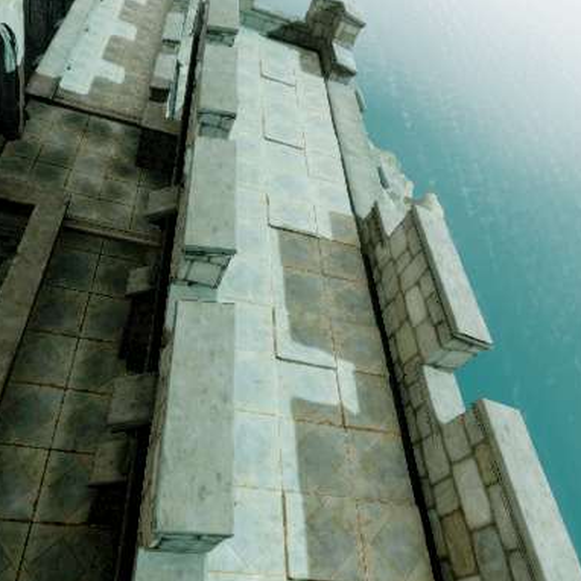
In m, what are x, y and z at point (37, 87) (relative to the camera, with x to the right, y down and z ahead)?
(-8.24, -6.61, 14.77)

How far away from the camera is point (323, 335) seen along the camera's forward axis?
23.8 feet

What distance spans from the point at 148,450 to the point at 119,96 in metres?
15.7

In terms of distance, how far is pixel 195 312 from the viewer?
16.3 ft

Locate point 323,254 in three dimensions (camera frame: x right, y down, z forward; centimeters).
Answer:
(51, -62, 839)

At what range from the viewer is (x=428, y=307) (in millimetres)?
6902

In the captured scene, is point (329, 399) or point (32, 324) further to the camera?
point (32, 324)

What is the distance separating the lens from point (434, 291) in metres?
6.84

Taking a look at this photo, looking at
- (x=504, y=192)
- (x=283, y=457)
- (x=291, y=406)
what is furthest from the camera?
(x=504, y=192)

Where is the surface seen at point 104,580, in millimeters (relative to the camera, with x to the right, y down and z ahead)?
(-3259, 5017, 8250)

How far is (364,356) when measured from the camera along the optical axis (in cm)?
732

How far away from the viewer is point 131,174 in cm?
1452

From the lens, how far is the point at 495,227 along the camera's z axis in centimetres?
6695

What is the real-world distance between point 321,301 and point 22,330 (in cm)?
637

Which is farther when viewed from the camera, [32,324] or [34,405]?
[32,324]

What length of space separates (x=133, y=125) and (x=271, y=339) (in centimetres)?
1226

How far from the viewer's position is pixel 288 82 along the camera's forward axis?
1179cm

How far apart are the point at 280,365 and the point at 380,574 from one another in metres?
2.60

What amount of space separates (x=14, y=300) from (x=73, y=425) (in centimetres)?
298

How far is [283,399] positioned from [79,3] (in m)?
20.3

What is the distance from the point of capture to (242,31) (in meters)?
12.7

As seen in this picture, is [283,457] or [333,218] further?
[333,218]

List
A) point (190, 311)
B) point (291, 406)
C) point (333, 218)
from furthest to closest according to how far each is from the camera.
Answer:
1. point (333, 218)
2. point (291, 406)
3. point (190, 311)
